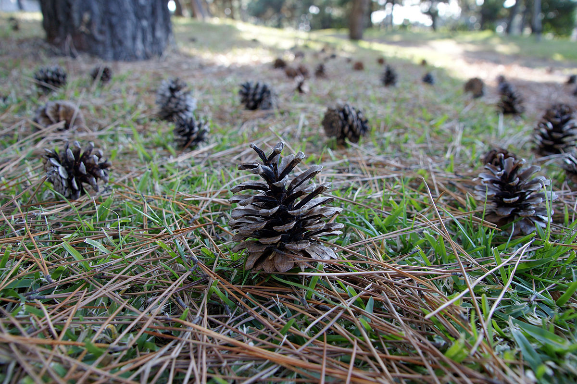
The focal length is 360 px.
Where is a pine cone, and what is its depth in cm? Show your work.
Location: (282, 215)
Opposite edges: (274, 146), (288, 269)
Apparent span = √((288 - 274)² + (269 - 146)²) = 124 px
Actual span ≈ 6.3 cm
Depth = focal length · actual span / apparent span = 360 · 6.3 / 124 = 18.3 cm
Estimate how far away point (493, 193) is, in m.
0.238
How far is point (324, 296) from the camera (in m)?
0.179
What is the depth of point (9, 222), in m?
0.214
